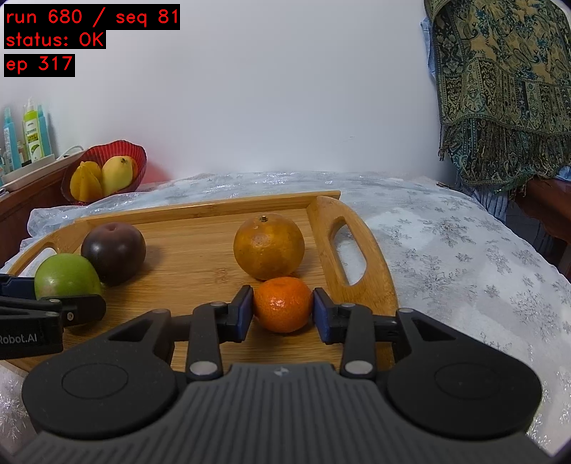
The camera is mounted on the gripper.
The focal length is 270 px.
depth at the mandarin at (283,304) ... 12.6 centimeters
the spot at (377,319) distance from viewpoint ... 9.1 centimeters
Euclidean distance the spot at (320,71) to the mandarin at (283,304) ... 55.3 centimeters
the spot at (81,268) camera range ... 14.7 centimeters
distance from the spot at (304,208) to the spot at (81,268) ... 24.2 centimeters
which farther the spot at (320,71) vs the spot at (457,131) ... the spot at (320,71)
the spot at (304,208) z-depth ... 31.2 centimeters
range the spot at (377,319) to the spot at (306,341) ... 6.8 centimeters
